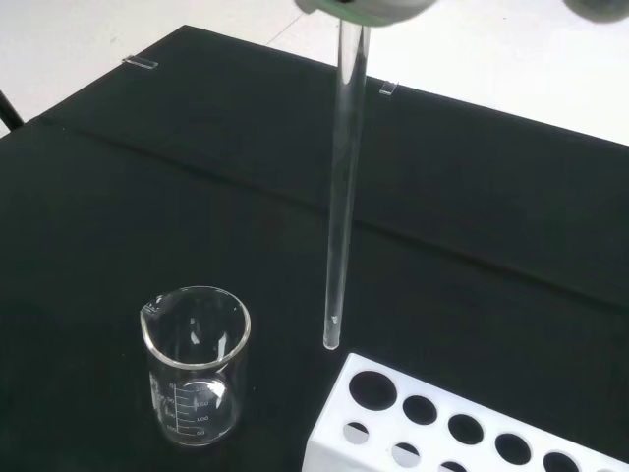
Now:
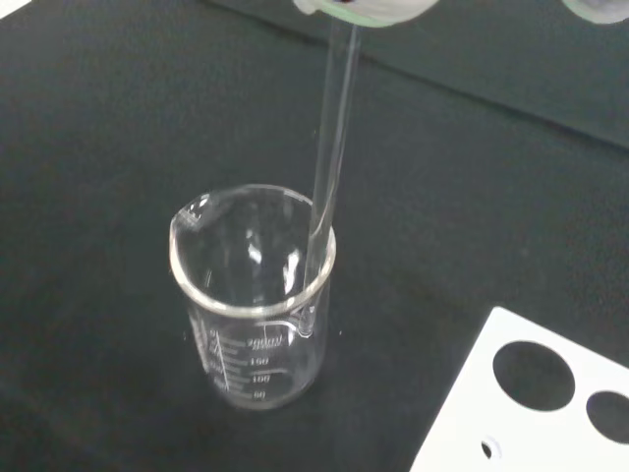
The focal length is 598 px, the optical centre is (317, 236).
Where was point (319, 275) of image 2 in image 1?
[240, 343]
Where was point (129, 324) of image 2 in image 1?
[96, 396]
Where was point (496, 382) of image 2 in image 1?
[351, 397]
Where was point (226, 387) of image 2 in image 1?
[176, 430]
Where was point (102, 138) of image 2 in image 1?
[60, 258]
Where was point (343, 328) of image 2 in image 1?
[256, 386]
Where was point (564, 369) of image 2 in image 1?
[390, 385]
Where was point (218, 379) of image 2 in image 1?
[170, 424]
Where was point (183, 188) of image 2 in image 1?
[128, 293]
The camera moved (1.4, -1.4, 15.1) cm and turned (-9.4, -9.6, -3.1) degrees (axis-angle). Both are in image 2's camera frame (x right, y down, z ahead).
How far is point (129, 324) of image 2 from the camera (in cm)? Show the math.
In image 1: (96, 396)
Lens distortion: small
With the camera's turn undone = (96, 396) rotated by (9.4, 9.6, 3.1) degrees = (204, 281)
Shift in x = 204 - 129 = 75 px
Pixels from centre = 204 - 317 = -113 px
Depth = (focal length × move right - pixels from centre × move ahead) / shift = (598 × 1.4 - (-113) × 15.1) / 75 = (837.2 - (-1706.3)) / 75 = 2543.5 / 75 = 33.9 cm
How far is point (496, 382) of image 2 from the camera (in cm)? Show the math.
In image 1: (351, 397)
Lens distortion: small
With the camera's turn undone = (351, 397) rotated by (9.4, 9.6, 3.1) degrees = (445, 302)
Shift in y = 302 - 382 = -80 px
Pixels from centre = 302 - 236 = 66 px
Depth = (focal length × move down - pixels from centre × move ahead) / shift = (598 × (-1.4) - 66 × 15.1) / (-80) = (-837.2 - 996.6) / (-80) = -1833.8 / (-80) = 22.9 cm
